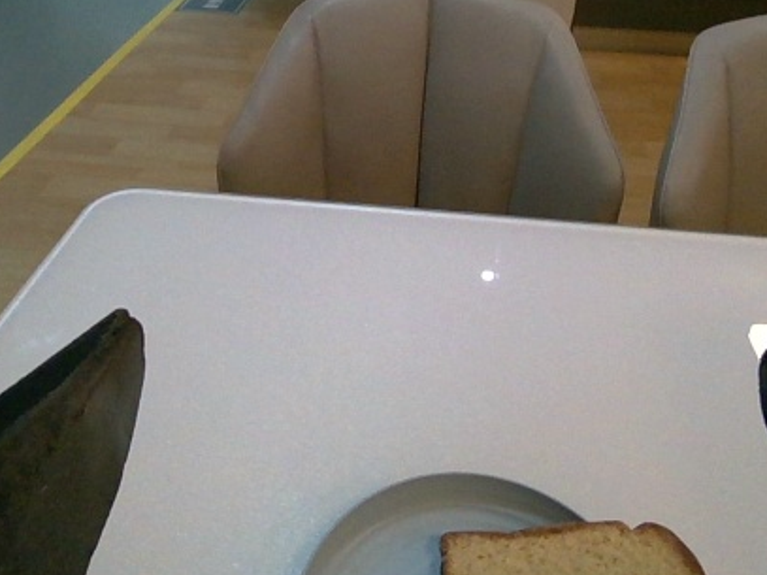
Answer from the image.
Q: Still short of the bread after the jaws advance 74mm straight ahead?
A: yep
Q: The bread - up or down from the gripper axis in the wrist image?
A: down
Q: How far laterally do the gripper fingers have to travel to be aligned with the bread? No need to be exact.
A: 97mm to the right
